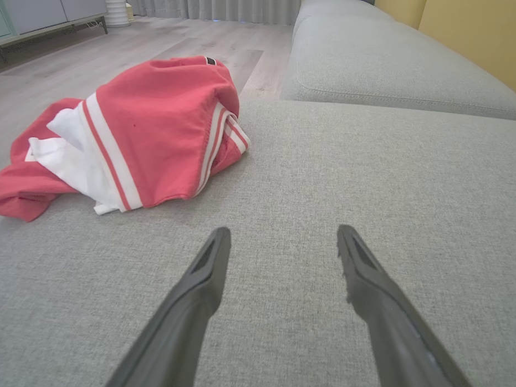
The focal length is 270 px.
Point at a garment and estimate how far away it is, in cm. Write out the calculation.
Pixel: (131, 147)
Edges: (100, 86), (126, 210)
Span in the image = √((126 − 100)² + (210 − 86)²) = 127 px
Actual span ≈ 9.1 cm
Distance from the camera = focal length × actual span ÷ span in the image = 270 × 9.1 ÷ 127 = 19.3 cm
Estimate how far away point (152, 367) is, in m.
0.057
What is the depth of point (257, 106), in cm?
38.3
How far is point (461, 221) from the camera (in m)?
0.212
